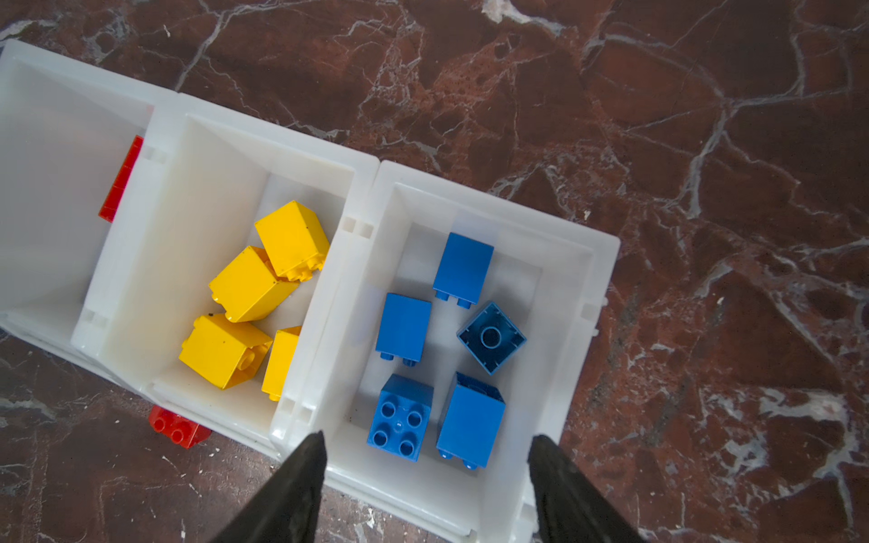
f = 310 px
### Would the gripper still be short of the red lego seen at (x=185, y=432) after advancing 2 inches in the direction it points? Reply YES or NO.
YES.

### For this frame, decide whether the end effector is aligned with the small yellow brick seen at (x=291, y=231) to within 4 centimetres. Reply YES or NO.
NO.

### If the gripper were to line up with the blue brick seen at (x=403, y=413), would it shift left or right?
Left.

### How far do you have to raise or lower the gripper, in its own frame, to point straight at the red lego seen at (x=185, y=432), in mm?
Down by 104 millimetres.

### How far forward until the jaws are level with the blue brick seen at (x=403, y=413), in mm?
65 millimetres.

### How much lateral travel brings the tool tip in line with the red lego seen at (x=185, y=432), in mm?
Left by 166 millimetres.

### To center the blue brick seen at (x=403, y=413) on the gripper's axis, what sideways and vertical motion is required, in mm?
Left by 10 millimetres, then down by 64 millimetres.

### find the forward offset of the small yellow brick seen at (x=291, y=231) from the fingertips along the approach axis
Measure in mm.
132 millimetres.

